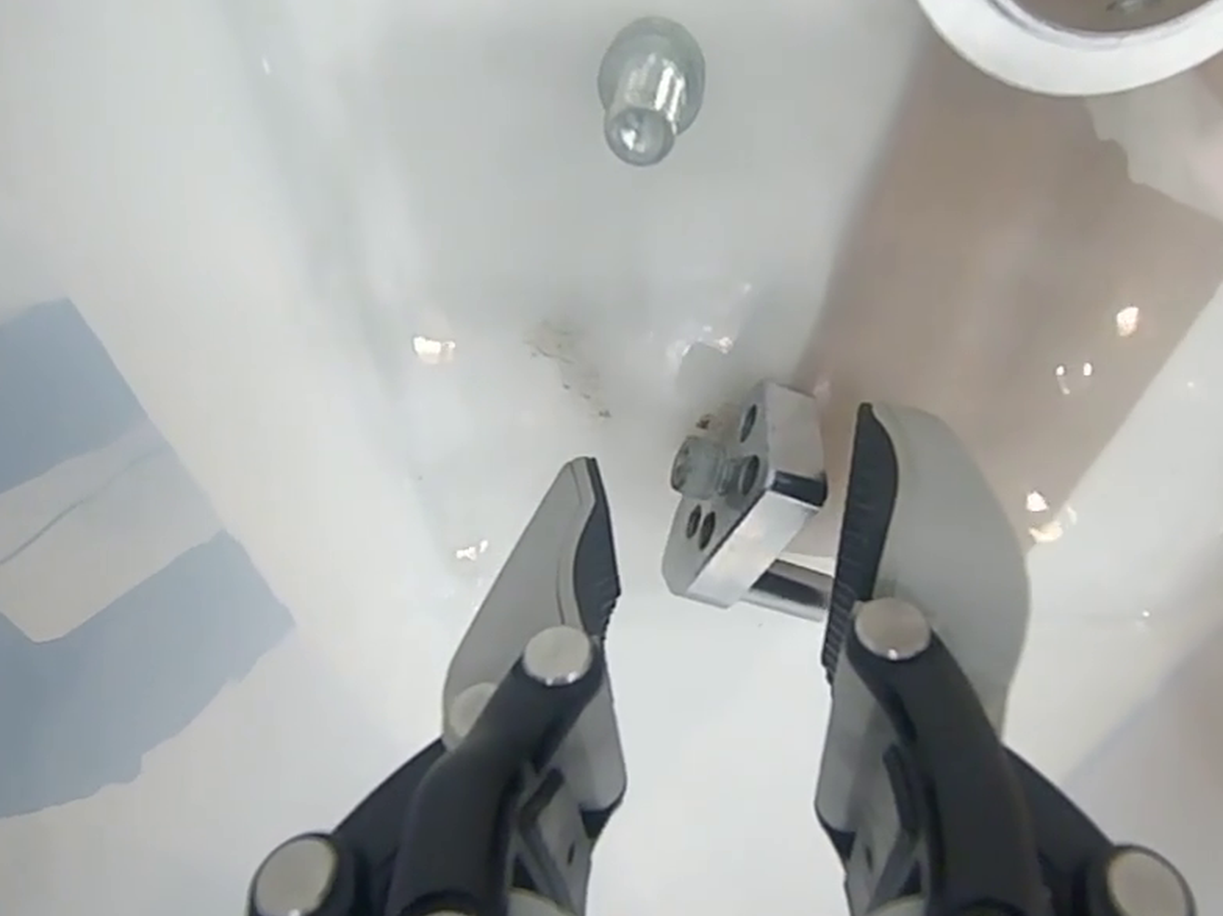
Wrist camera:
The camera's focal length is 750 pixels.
Operator: How wide does the small silver bolt measure?
Robot: 1.3 cm, roughly.
Operator: distance camera the small silver bolt
Robot: Somewhere near 8.9 cm.
Operator: How far away does the square drilled metal block sit from the point where this was shot?
Robot: It's about 11.6 cm away.
